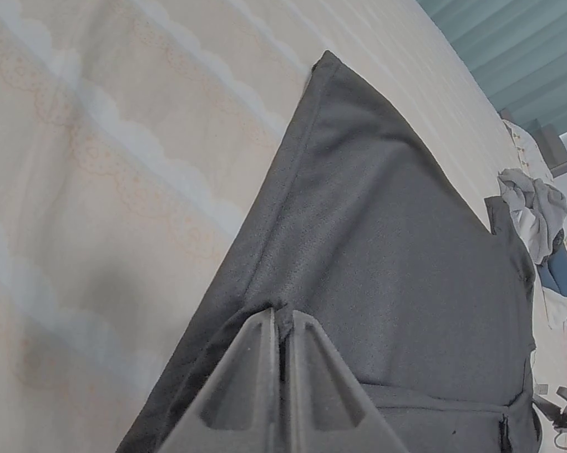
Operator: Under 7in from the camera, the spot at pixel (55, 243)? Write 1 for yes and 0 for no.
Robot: 1
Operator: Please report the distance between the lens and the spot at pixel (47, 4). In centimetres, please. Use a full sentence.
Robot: The range from the camera to the spot at pixel (47, 4) is 9.5cm.
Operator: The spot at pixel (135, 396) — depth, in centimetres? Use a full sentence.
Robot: The spot at pixel (135, 396) lies at roughly 9.8cm from the camera.
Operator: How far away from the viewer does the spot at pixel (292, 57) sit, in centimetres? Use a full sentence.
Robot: The spot at pixel (292, 57) sits 20.8cm from the camera.
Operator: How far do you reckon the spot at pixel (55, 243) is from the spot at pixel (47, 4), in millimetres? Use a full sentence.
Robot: The distance separating the spot at pixel (55, 243) and the spot at pixel (47, 4) is roughly 129mm.
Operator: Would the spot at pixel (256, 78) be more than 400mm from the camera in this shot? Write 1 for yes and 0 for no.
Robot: 0
